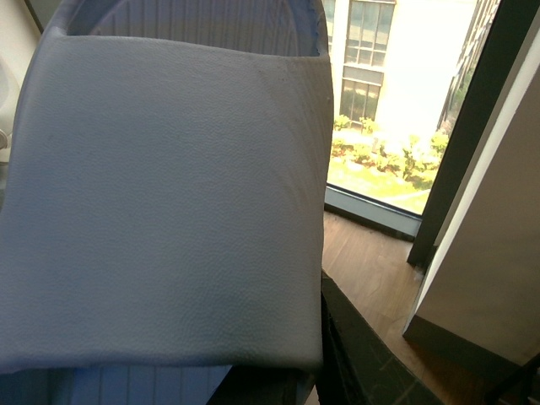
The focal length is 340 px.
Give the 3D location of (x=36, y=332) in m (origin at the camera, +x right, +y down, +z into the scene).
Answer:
(-0.041, 0.022, 0.059)

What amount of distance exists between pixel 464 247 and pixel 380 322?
0.341 meters

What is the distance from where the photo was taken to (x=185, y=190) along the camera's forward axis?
6.2 centimetres

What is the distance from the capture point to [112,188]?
63mm

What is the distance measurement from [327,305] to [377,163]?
3.468 ft

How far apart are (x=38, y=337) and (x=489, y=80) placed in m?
0.756

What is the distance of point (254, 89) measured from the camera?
6.8 centimetres

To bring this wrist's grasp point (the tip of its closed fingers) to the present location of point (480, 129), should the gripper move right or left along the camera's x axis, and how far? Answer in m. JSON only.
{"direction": "right", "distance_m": 0.416}

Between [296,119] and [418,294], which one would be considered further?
[418,294]

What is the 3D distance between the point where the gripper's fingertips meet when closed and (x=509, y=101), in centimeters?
59.0

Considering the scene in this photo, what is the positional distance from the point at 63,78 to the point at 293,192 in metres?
0.052

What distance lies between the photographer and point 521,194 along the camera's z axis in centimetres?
49.8

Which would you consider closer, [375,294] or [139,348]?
[139,348]

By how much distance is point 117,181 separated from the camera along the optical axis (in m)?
0.063

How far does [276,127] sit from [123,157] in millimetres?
30

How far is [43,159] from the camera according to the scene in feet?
0.214

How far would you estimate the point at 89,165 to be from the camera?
64mm

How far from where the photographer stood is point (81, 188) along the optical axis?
0.208 ft

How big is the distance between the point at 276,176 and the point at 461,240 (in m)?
0.636

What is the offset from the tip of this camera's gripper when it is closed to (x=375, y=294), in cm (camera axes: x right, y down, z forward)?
(28.2, 21.7, 82.0)

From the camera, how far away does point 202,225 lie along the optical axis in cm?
6.1

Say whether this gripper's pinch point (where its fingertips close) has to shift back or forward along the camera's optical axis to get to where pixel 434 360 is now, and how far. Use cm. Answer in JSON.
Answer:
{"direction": "forward", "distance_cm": 68.1}

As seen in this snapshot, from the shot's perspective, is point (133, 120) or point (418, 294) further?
point (418, 294)

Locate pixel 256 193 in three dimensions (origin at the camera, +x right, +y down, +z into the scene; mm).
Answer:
(-3, -3, 64)

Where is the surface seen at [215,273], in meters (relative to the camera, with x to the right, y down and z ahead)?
(-0.010, 0.012, 0.060)
